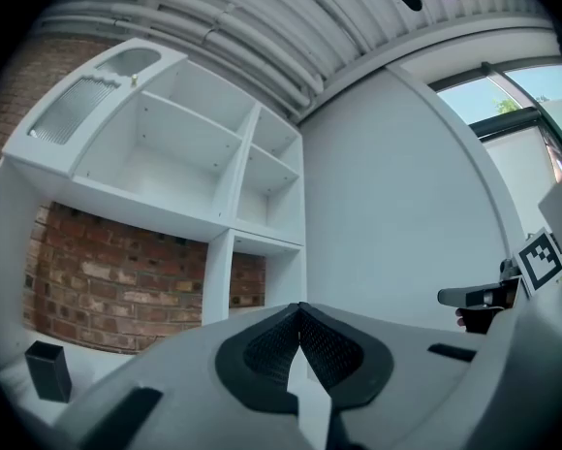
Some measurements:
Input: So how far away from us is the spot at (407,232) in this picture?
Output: 0.508 metres
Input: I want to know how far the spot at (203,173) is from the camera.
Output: 0.591 metres
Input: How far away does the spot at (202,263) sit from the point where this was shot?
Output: 0.560 metres
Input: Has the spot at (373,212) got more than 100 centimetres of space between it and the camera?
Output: No
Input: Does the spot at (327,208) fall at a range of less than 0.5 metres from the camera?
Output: No
